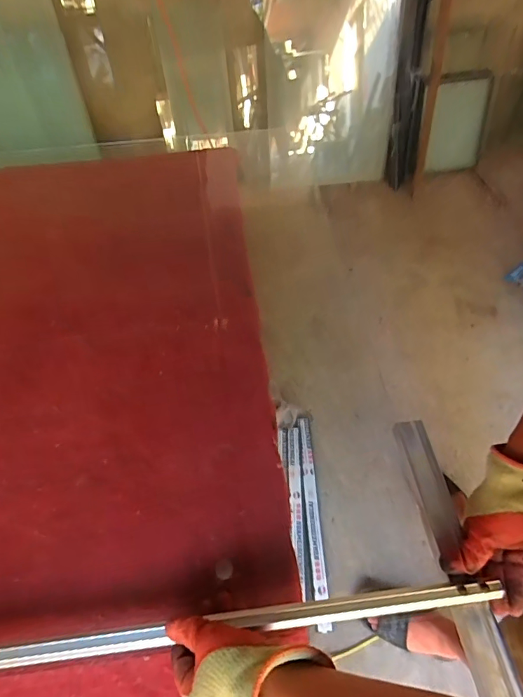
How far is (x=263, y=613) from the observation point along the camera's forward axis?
485 mm

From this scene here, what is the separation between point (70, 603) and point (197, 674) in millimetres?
222

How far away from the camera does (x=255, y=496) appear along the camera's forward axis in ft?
2.034

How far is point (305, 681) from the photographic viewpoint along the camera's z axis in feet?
1.197

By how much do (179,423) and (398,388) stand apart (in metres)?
1.222

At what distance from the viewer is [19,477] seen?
0.641 meters

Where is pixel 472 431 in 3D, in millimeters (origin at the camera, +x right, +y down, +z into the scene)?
(768, 302, 1515)

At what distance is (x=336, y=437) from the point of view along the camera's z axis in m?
1.555

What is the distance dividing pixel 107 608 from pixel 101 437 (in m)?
0.247

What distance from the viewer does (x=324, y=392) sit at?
5.512 ft

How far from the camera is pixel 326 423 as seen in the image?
158.9 cm

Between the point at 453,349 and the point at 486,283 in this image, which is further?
the point at 486,283

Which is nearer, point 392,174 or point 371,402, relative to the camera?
point 371,402

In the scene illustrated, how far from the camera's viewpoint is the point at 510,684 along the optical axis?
45.9 cm

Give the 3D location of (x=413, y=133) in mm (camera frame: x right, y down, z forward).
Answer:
(913, -1292, 2506)

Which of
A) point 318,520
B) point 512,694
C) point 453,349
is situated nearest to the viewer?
point 512,694

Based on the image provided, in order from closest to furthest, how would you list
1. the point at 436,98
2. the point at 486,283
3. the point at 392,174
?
the point at 486,283
the point at 436,98
the point at 392,174

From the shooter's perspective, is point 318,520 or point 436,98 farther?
point 436,98

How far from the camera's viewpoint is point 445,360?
1760mm

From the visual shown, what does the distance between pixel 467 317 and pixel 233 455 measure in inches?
65.53

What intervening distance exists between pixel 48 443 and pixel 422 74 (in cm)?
261.2

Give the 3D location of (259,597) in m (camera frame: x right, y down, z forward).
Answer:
(-0.003, 0.319, 0.533)

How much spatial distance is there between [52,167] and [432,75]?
209.5cm
